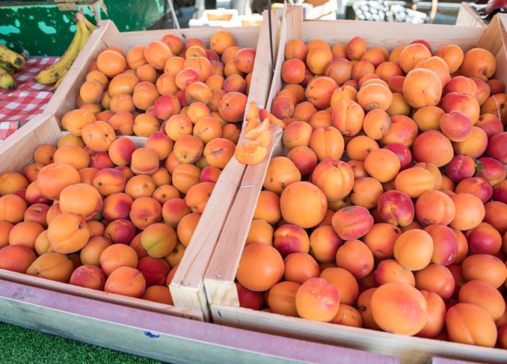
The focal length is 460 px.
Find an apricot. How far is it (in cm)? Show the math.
Location: (394, 311)
Opposite edges: (373, 294), (425, 324)
Apparent size = √((425 − 373)² + (324 − 294)²) = 60 px
Actual size ≈ 5.2 cm
Distance from the camera = focal length × actual size ÷ apparent size = 460 × 5.2 ÷ 60 = 39.9 cm
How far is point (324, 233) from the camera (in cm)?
49.4
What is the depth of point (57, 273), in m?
0.499
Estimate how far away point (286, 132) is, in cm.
58.2
